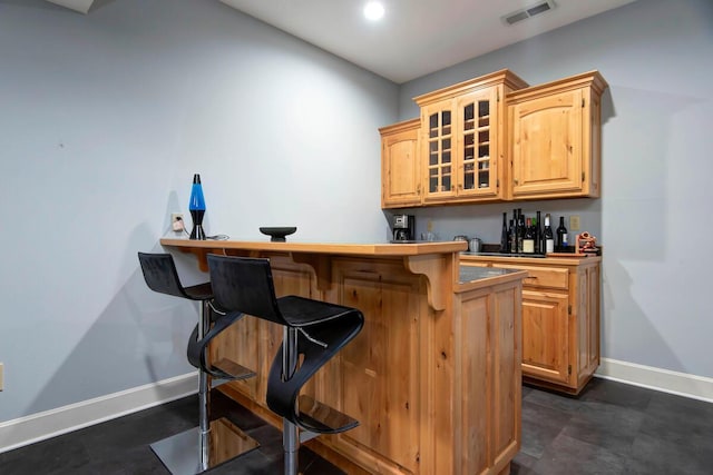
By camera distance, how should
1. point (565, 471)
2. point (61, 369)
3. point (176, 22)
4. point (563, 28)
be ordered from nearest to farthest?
point (565, 471), point (61, 369), point (176, 22), point (563, 28)

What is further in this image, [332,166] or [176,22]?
[332,166]

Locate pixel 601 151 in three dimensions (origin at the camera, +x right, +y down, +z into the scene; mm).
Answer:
(1929, -677, 2924)

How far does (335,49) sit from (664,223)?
10.0 feet

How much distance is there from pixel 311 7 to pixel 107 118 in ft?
5.49

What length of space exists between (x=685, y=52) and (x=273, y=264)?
317cm

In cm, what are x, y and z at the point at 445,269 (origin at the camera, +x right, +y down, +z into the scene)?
(32, 12, 133)

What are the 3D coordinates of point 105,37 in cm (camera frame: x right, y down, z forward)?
(-153, -122, 226)

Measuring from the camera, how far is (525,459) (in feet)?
5.97

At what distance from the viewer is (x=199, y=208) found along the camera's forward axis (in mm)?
2484

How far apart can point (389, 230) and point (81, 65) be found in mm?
3107

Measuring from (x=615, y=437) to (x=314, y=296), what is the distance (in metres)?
1.81

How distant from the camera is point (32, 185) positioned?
2037mm

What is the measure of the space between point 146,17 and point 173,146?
0.83m

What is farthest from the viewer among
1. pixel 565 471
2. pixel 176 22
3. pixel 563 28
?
pixel 563 28

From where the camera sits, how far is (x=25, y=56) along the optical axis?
2.02 m

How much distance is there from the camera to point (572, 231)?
121 inches

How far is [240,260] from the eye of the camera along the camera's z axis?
1.17 meters

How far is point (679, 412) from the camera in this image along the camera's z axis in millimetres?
2299

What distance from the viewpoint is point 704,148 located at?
2516mm

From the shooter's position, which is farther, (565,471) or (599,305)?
(599,305)

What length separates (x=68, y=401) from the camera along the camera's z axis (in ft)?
6.99
